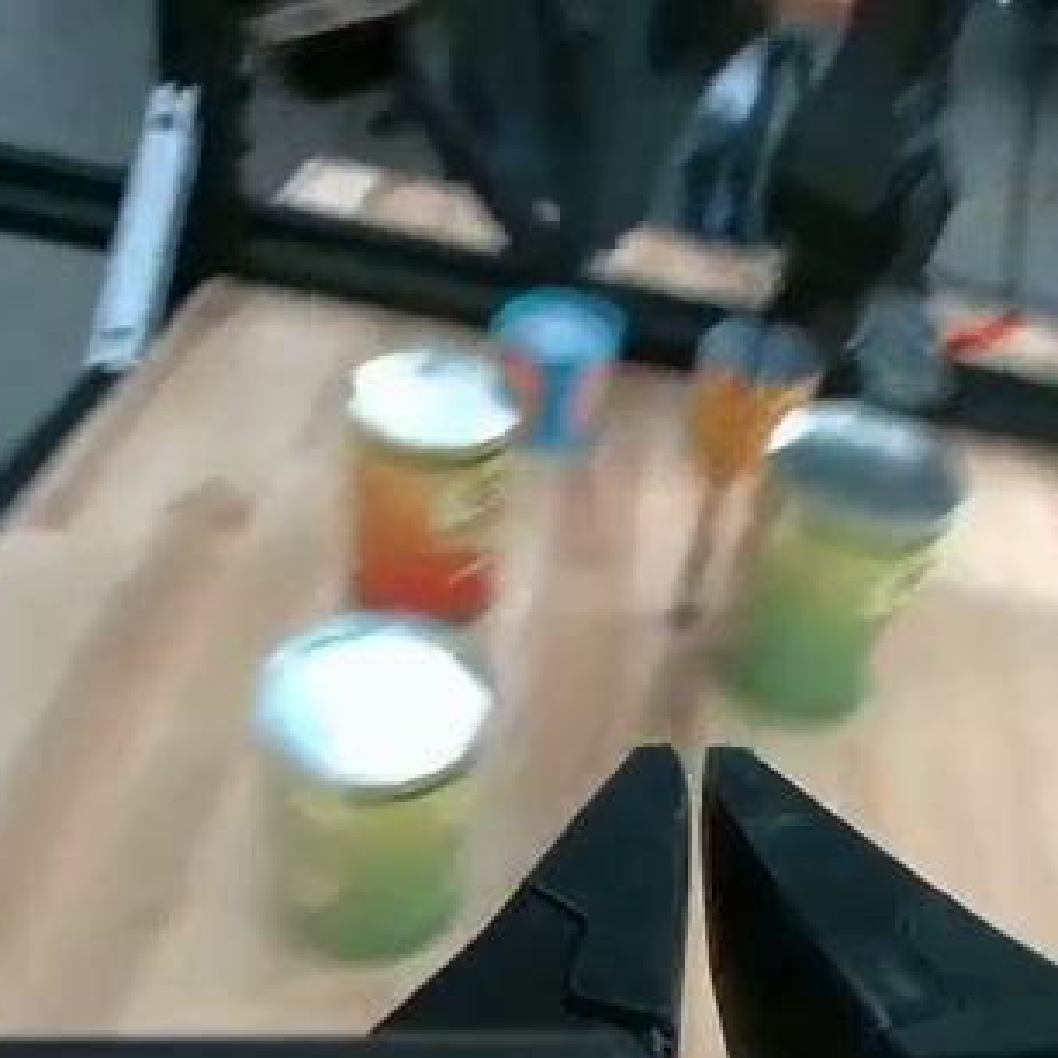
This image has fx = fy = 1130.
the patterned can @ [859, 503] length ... 11.2 cm
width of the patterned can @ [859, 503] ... 5.7 cm
